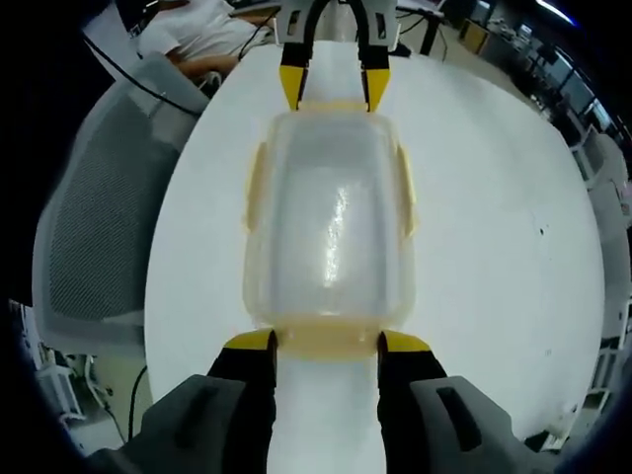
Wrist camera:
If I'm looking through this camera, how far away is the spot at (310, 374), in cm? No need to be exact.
Roughly 17 centimeters.

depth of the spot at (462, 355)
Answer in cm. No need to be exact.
Looks like 17 centimeters.

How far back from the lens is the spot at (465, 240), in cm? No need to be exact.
Depth: 20 centimeters.

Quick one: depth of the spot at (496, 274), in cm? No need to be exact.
Roughly 19 centimeters from the viewpoint.

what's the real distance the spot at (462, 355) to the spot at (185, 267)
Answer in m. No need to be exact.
Estimated: 0.32 meters.

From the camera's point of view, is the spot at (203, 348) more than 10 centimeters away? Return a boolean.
true

